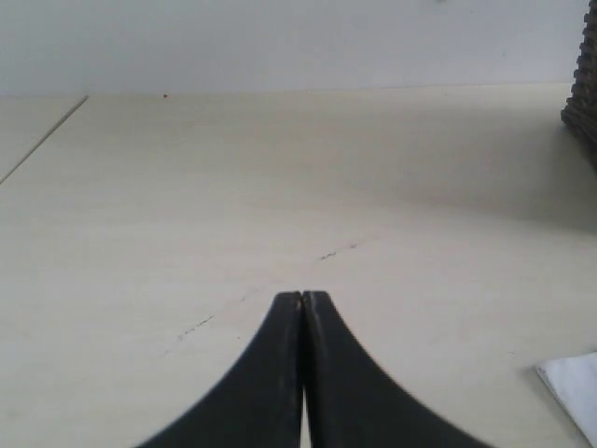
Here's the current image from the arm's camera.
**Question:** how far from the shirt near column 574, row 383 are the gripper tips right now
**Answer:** 22.2 cm

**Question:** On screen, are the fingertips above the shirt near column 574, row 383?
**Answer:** yes

